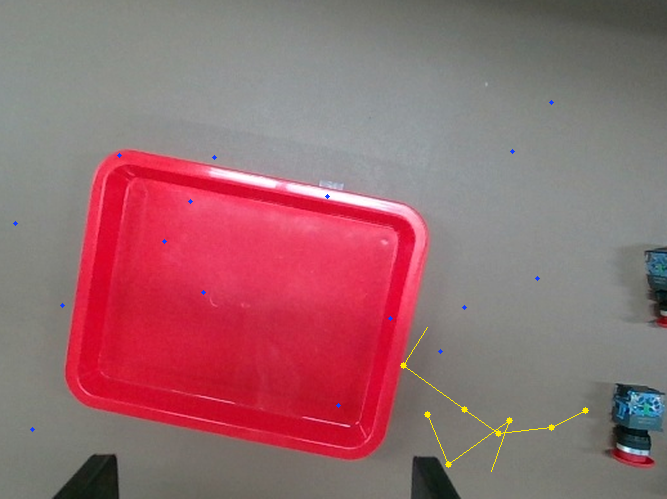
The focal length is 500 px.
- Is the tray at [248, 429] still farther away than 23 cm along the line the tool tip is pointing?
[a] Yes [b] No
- a
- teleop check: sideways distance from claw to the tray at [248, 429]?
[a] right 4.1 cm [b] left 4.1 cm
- b
